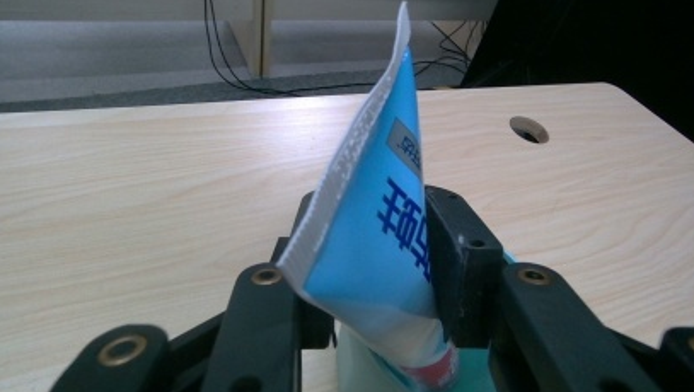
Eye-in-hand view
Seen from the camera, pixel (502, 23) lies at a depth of 126.9 cm.
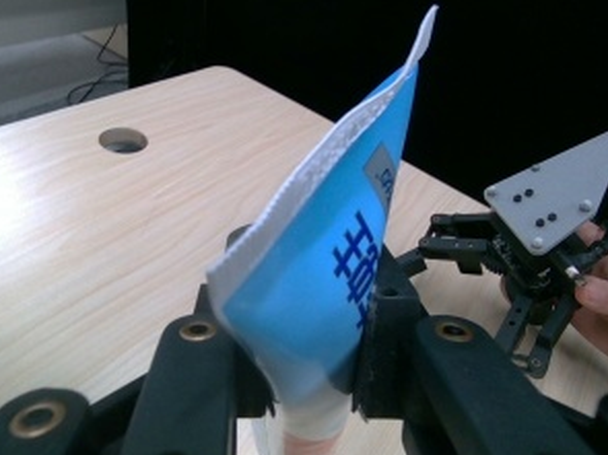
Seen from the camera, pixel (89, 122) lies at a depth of 45.7 cm.
